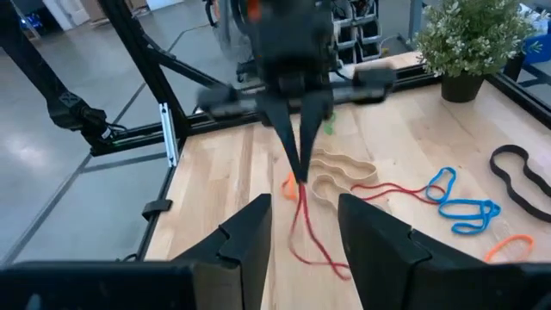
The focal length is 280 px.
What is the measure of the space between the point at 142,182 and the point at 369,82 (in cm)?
201.8

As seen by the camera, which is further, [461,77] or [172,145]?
[172,145]

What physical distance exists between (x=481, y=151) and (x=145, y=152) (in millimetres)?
2258

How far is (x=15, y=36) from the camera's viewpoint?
0.567m

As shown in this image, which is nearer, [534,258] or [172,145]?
[534,258]

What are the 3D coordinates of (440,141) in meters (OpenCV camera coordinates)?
(0.303, -0.028, 0.511)

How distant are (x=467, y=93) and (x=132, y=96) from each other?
3.181m

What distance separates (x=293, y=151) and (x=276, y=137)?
0.401 m

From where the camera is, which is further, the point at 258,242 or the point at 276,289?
the point at 276,289

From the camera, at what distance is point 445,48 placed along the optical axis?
482 millimetres

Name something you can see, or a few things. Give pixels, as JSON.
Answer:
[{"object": "red band", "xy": [300, 226]}]

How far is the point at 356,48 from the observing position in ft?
7.052

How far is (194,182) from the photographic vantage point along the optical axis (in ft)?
1.949

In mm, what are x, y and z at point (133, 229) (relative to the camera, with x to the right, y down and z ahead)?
(-857, 434, 1650)

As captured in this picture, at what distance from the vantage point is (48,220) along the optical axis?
6.204 ft

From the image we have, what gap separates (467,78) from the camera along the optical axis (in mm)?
528

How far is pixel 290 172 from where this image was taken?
545 millimetres

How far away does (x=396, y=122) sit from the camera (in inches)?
22.76
